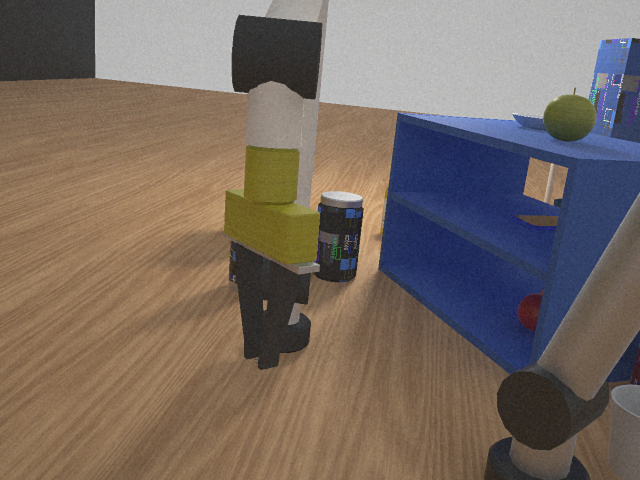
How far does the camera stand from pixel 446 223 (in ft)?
3.299

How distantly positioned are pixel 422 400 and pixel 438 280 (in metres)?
0.424

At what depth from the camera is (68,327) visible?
2.857 feet

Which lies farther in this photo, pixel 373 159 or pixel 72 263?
pixel 373 159

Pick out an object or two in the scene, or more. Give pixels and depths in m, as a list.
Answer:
- jar [339, 235]: 1.114 m

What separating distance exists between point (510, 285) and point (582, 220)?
0.429 meters

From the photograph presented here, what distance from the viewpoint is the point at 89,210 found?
57.24 inches

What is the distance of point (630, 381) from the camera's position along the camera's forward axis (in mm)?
837

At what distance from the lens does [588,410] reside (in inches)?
22.12

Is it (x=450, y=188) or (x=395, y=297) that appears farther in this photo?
(x=450, y=188)

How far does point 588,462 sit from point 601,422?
3.86 inches

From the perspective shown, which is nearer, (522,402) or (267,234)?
(267,234)

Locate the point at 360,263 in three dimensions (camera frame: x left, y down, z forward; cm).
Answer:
(-8.0, 4.6, 126.4)

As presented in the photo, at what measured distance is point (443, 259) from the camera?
4.163ft

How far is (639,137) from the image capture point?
1308 mm

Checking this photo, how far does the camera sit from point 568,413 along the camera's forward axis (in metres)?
0.539

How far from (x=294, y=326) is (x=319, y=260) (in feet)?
0.969

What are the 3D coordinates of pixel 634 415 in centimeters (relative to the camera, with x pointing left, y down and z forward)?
(-30.7, 17.1, 62.5)
